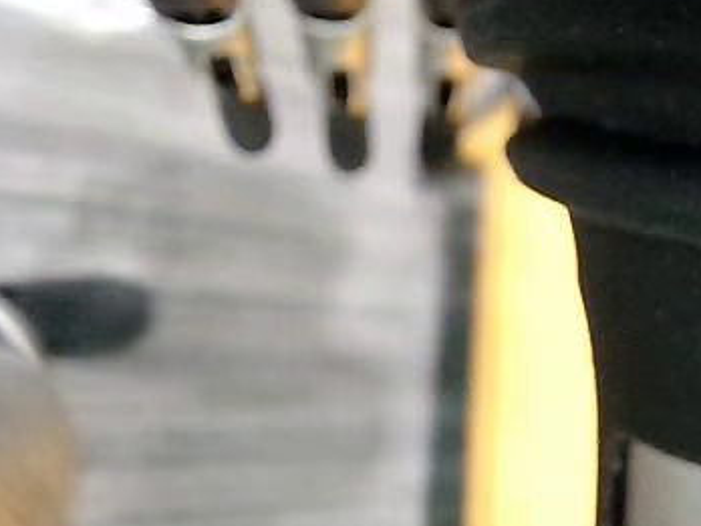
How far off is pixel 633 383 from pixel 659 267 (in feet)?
0.052

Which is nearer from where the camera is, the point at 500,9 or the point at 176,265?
the point at 500,9

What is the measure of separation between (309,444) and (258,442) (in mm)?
50

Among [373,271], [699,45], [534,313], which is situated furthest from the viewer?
[373,271]

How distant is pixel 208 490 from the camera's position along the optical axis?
1.817 ft

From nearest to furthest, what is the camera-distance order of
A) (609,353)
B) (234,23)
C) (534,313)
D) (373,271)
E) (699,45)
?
1. (699,45)
2. (609,353)
3. (234,23)
4. (534,313)
5. (373,271)

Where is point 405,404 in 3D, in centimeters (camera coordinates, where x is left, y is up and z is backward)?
(-5.9, -14.7, -63.1)

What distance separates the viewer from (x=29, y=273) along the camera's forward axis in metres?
0.523

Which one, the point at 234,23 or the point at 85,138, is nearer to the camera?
the point at 234,23

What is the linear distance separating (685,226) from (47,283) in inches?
21.73

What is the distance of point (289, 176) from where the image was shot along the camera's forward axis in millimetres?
610

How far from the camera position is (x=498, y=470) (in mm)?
481

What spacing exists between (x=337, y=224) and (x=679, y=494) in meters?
0.559

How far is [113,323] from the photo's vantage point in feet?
1.779

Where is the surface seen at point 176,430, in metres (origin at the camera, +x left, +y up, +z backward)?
(0.156, -0.151, -0.551)

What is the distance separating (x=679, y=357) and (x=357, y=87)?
0.131m

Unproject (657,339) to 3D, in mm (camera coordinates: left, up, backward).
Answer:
(-34, -8, -67)

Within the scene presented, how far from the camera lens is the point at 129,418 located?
1.765 ft

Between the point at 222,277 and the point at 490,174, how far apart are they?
27.3 cm

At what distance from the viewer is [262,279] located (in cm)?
59.2

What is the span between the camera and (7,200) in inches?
20.59

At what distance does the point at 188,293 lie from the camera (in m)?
0.567

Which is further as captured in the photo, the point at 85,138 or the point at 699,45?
the point at 85,138
